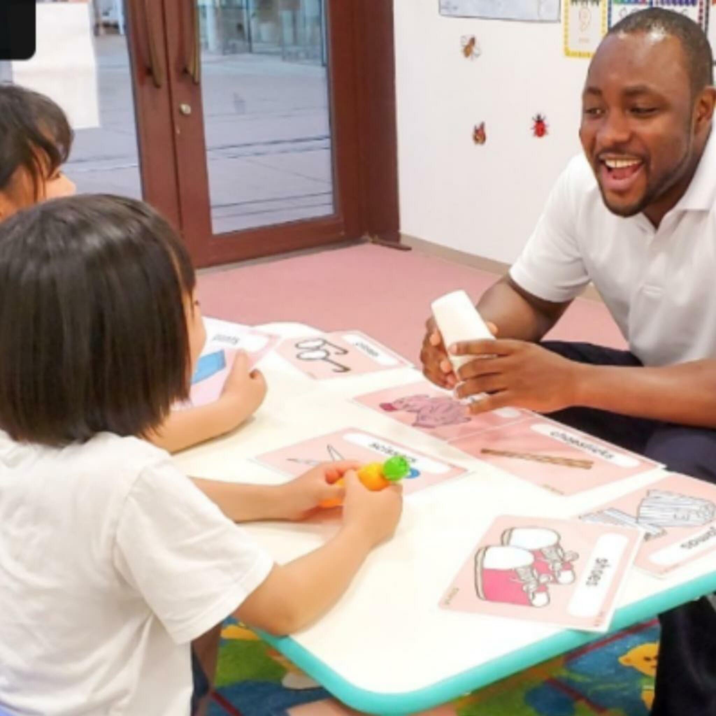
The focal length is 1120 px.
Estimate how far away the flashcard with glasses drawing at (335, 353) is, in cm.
173.7
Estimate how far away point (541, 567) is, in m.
1.060
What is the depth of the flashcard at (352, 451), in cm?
136.4
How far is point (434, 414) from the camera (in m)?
1.507
